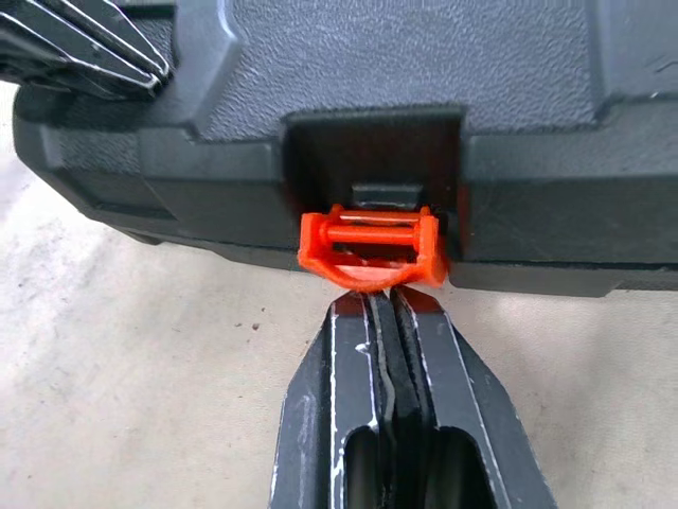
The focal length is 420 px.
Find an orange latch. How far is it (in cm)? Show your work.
Position in the image: (340, 238)
Opposite edges: (371, 291), (373, 211)
Apparent size = sqrt((373 - 371)**2 + (291 - 211)**2) = 80 px
Physical size ~ 1.8 cm
Distance = focal length * physical size / apparent size = 420 * 1.8 / 80 = 9.4 cm
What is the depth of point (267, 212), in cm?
9.8
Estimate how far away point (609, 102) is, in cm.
6.5
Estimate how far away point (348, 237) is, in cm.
8.7
